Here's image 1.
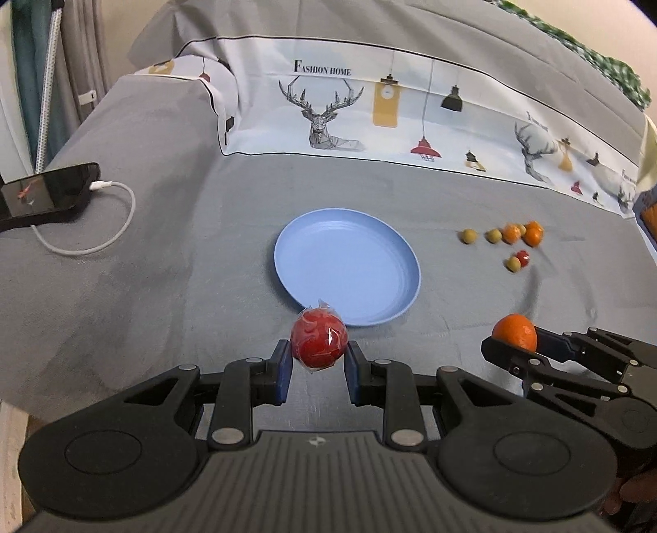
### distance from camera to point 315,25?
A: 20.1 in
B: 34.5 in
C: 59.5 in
A

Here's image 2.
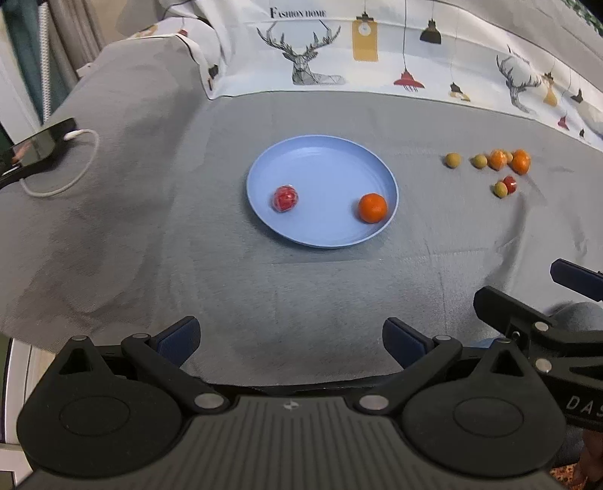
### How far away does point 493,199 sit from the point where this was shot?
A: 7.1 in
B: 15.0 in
B

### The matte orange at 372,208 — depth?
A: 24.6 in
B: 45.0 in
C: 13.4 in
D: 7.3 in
C

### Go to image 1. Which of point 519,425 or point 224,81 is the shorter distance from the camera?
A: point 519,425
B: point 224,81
A

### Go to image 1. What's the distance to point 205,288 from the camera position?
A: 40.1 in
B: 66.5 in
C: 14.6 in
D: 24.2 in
C

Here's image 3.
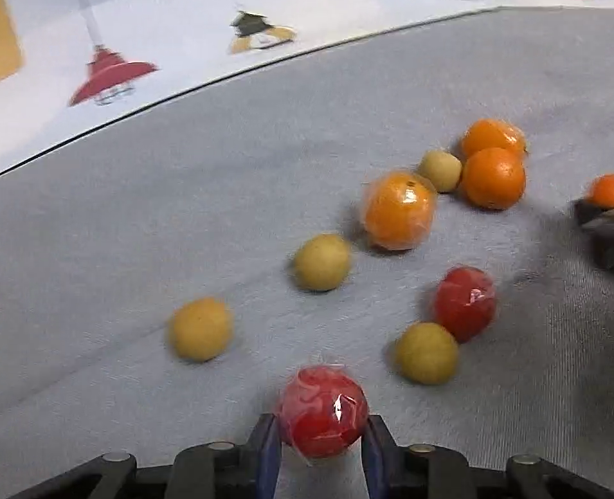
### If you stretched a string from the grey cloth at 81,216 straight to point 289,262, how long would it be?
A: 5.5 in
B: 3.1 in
A

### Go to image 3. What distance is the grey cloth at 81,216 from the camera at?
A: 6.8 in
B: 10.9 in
B

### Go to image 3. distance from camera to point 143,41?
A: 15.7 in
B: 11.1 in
A

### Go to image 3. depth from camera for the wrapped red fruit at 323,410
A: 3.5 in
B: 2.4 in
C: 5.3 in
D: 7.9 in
C

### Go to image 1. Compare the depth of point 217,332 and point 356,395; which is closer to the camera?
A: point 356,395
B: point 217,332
A

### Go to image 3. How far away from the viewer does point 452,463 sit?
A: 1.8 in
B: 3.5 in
B

